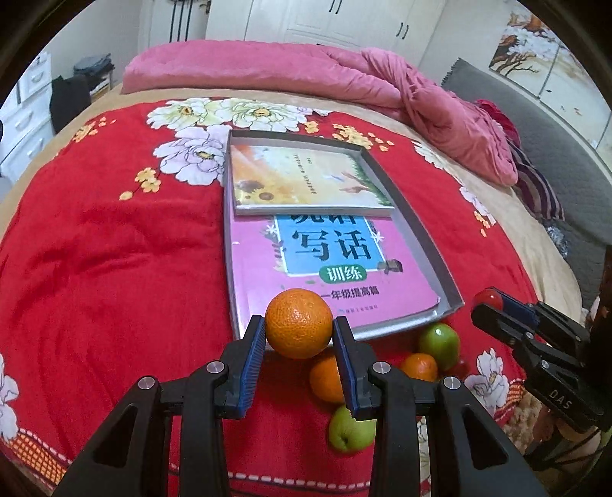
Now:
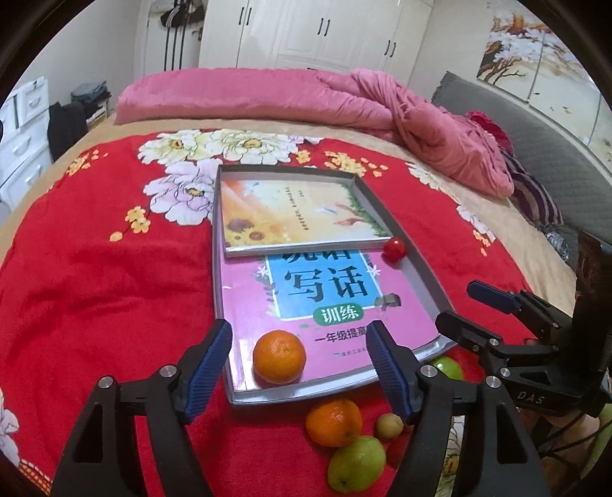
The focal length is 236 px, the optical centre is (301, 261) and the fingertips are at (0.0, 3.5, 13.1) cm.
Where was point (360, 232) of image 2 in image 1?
[365, 200]
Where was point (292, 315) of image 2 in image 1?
[298, 271]
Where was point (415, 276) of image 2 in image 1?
[417, 246]
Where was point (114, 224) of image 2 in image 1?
[124, 184]
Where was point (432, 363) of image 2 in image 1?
[431, 327]
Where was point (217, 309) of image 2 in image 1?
[227, 263]
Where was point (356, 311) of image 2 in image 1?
[360, 272]
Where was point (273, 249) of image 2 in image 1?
[282, 209]
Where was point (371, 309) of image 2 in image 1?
[374, 272]
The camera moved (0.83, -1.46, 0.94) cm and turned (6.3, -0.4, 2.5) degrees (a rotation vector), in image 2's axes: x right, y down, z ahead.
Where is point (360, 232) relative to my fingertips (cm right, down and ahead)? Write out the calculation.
In image 1: (365, 200)
Lens distortion: small
With the camera's turn undone = (365, 200) rotated by (-6.3, 0.4, -2.5) degrees = (363, 224)
Shift in y = 224 − 232 = -8 px, too small to triangulate
Estimated depth ≈ 28.8 cm
Right of the camera ≈ 7.4 cm
Down from the camera ≈ -3.6 cm
From the fingertips = (right, down, depth) − fingertips = (7.4, -3.6, 28.8) − (0.0, 3.5, 13.1) = (7.4, -7.1, 15.7) cm
Would the fingertips close on that exact spot? no
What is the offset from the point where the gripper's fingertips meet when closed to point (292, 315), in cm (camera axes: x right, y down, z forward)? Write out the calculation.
In image 1: (298, 271)
Lens distortion: small
With the camera's turn undone = (298, 271) rotated by (-6.3, 0.4, -2.5) degrees = (301, 297)
Shift in y = 297 − 315 = -18 px
Pixels from centre = 297 − 261 = 36 px
Depth = (focal length × move down − pixels from centre × move ahead) ÷ shift = (236 × (-1.46) − 36 × 0.94) ÷ (-18) = (-344.56 − 33.84) ÷ (-18) = -378.4 ÷ (-18) = 21.0 cm
Right of the camera = (x − centre x) × depth ÷ focal length = (292 − 301) × 21.0 ÷ 236 = -0.8 cm
Down from the camera = (y − centre y) × depth ÷ focal length = (315 − 261) × 21.0 ÷ 236 = 4.8 cm
From the fingertips = (right, down, depth) − fingertips = (-0.8, 4.8, 21.0) − (0.0, 3.5, 13.1) = (-0.8, 1.3, 7.9) cm
Would the fingertips close on that exact spot? no
